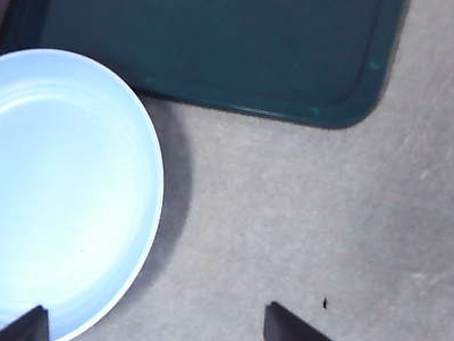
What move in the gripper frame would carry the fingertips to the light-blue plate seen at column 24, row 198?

Left by 90 millimetres / down by 55 millimetres / forward by 222 millimetres

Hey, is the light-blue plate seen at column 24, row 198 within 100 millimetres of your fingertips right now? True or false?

False

